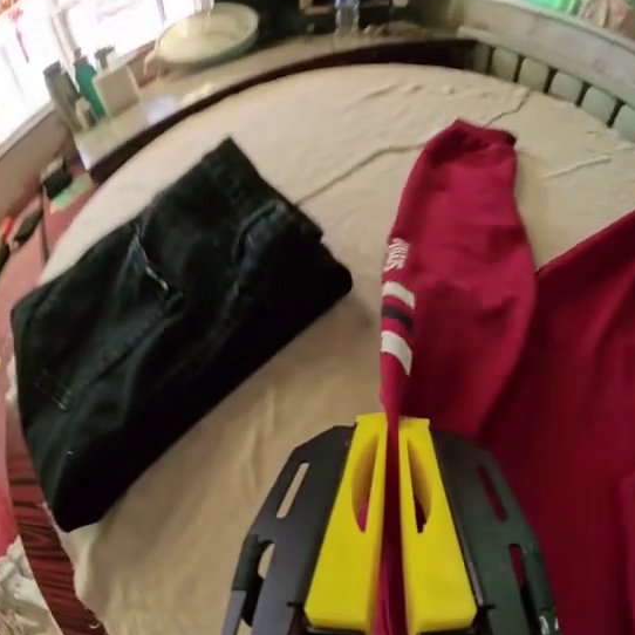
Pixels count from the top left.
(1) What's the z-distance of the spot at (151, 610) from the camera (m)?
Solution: Around 0.181m
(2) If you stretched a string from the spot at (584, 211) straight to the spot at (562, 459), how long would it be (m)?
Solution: Around 0.362m
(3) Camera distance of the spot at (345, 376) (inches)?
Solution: Around 10.5in
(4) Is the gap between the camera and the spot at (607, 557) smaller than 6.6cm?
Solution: No
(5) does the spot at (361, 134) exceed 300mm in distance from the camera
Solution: Yes
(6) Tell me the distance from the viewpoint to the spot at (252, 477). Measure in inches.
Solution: Around 9.1in
